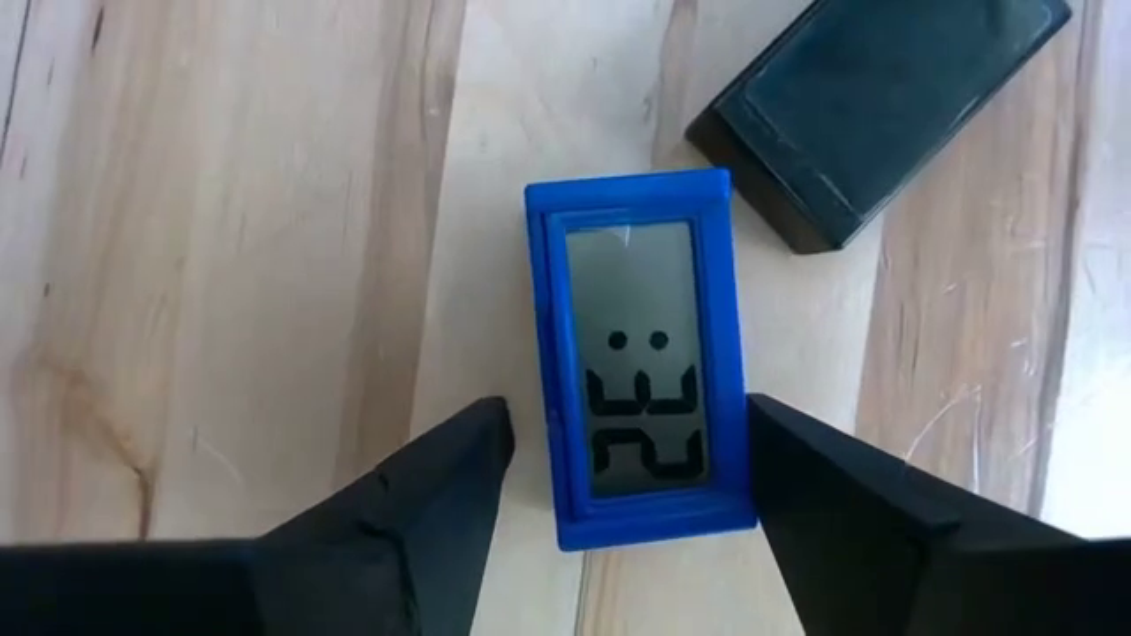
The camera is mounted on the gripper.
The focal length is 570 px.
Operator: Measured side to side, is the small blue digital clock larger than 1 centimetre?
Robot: Yes
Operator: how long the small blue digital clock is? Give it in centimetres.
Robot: 5.1 centimetres
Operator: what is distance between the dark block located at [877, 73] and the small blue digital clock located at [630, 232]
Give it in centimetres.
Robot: 4.2 centimetres
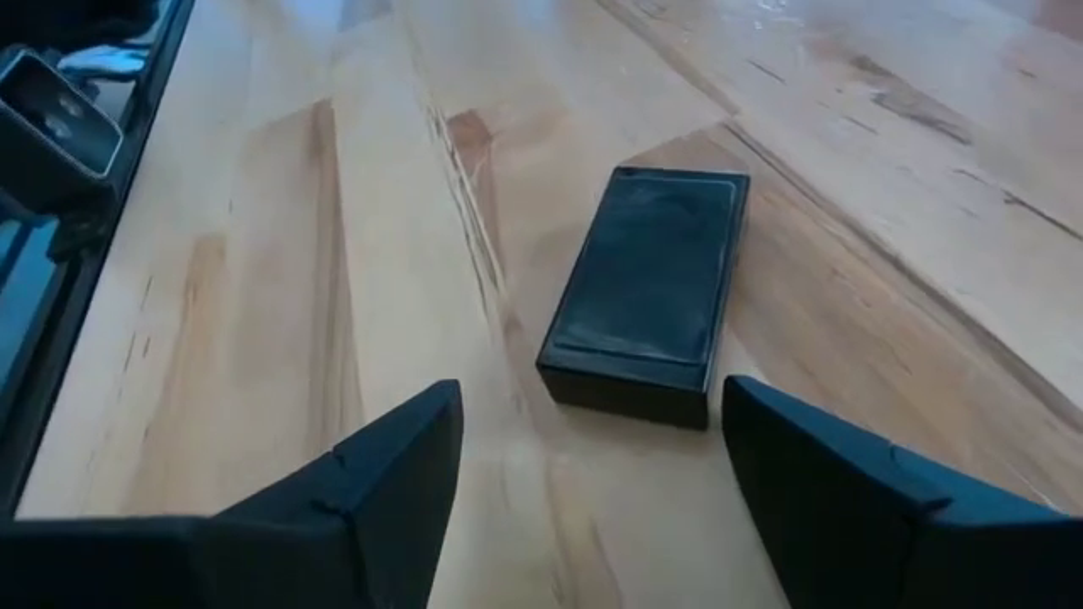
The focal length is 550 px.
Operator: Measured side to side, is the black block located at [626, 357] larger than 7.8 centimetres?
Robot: No
